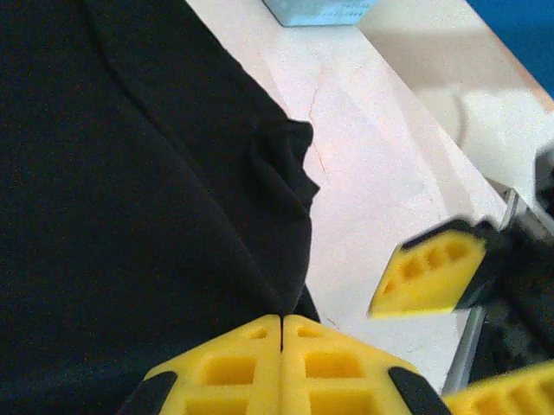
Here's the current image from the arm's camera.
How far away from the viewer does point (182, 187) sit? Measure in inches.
9.4 in

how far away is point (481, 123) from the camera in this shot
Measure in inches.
22.8 in

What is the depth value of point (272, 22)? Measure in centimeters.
44.2 cm

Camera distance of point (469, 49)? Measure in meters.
0.538 m

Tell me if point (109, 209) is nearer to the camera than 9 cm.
No

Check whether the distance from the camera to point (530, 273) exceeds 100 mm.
Yes

